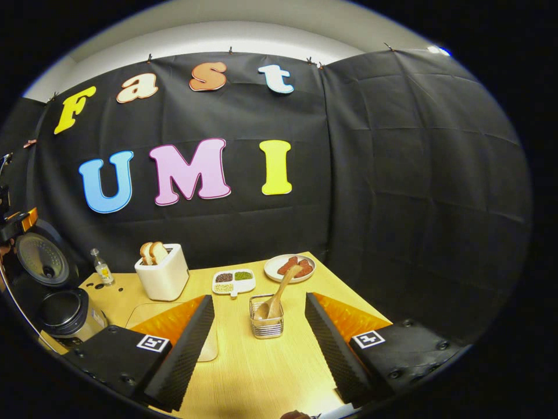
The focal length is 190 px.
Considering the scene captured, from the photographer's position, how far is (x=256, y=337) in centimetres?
36.2

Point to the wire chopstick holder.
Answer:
(267,323)

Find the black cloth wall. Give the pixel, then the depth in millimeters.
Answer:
(407, 175), 800 millimeters

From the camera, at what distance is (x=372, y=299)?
3.172 feet

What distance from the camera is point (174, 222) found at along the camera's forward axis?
2.557 ft

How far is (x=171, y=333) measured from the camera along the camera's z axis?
6.8cm

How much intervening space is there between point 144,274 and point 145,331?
0.548 m

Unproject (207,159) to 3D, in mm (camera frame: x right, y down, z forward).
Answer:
(-336, -272, 811)

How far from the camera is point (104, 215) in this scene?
0.595 meters

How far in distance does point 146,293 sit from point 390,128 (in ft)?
4.724

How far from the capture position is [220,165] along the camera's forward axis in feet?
2.767

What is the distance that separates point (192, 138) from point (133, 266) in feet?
2.611

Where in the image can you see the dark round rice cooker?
(58, 302)

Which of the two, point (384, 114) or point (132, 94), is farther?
point (384, 114)

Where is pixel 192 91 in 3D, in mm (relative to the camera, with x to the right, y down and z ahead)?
(-429, -714, 713)

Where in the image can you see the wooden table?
(256, 372)

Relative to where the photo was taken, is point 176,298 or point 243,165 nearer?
point 176,298

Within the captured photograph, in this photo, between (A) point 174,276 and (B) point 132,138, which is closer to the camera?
(A) point 174,276

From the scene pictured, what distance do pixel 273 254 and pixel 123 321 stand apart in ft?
2.752

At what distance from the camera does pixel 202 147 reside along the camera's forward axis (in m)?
0.793

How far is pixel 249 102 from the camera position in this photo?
2.848 feet

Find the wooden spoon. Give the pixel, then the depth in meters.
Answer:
(276, 296), 0.401 meters
